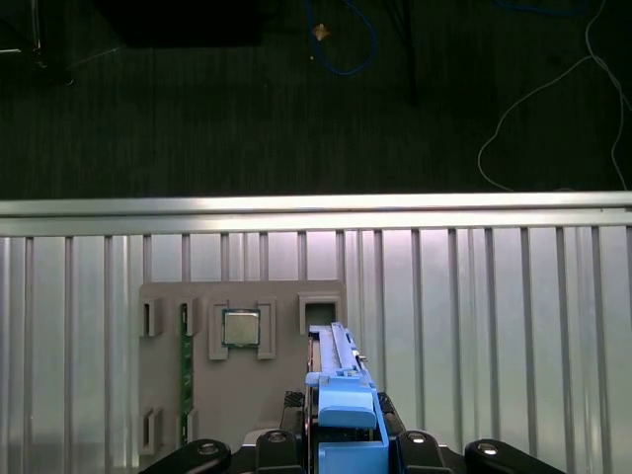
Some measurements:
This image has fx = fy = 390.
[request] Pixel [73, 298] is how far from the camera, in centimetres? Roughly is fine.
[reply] It's about 39 centimetres away.
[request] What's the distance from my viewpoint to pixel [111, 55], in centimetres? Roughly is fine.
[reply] Somewhere near 122 centimetres.
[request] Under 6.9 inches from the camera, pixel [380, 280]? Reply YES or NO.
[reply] NO.
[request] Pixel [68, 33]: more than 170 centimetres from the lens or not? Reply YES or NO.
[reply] NO.
